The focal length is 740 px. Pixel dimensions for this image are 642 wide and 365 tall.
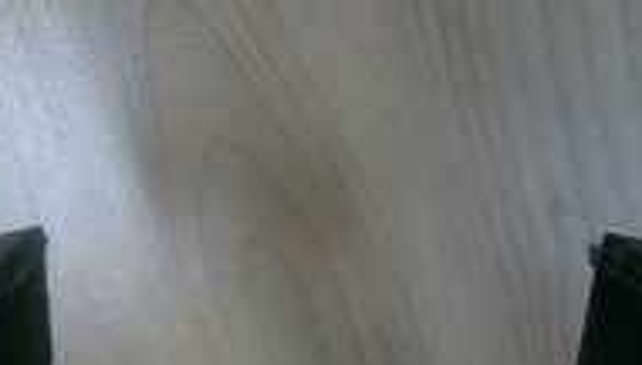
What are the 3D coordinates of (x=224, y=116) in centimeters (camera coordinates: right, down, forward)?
(-1.9, -1.3, 14.4)

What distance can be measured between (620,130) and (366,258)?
0.056 metres

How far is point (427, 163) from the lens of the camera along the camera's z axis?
0.491 feet

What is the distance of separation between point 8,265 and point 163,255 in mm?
60

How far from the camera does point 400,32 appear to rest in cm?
14.5

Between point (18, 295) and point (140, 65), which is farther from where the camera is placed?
point (140, 65)

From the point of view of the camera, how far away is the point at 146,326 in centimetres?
14.9

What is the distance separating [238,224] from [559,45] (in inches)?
2.79

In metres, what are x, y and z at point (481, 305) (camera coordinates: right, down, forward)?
(0.033, 0.026, 0.156)

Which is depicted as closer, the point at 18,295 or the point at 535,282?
the point at 18,295

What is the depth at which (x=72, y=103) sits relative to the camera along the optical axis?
0.140 m

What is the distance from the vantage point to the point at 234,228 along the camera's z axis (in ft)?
0.484

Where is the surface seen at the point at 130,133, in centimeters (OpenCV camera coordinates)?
(-3.8, -1.0, 14.2)

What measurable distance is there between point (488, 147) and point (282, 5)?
4.9 cm

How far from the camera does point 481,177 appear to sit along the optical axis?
151 millimetres

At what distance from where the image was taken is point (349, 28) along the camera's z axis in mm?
144

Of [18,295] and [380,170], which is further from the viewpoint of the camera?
[380,170]

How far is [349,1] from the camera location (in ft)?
0.469

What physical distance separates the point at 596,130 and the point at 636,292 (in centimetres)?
6.4

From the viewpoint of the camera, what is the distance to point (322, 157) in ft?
0.482

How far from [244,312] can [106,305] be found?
29mm
